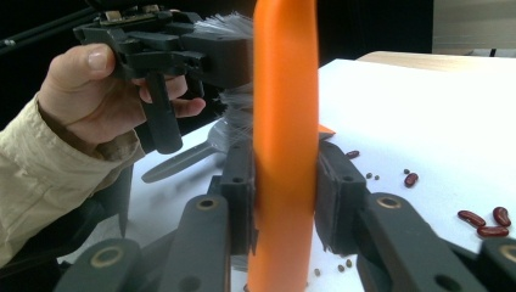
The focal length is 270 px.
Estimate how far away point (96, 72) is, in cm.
15.6
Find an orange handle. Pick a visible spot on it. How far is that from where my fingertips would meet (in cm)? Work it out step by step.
Where the fingertips would meet: pixel (278, 160), depth ≈ 11.2 cm
Orange handle: pixel (285, 125), depth ≈ 8.1 cm
Forward = object depth - fingertip depth = 8.1 - 11.2 = -3.1 cm
Right of the fingertips ≈ 0.0 cm
Down from the fingertips ≈ -1.3 cm
Distance = sqrt(forward^2 + right^2 + down^2) = sqrt((-3.1)^2 + 0.0^2 + (-1.3)^2) = 3.4 cm
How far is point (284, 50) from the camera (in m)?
0.078
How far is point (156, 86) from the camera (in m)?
0.162
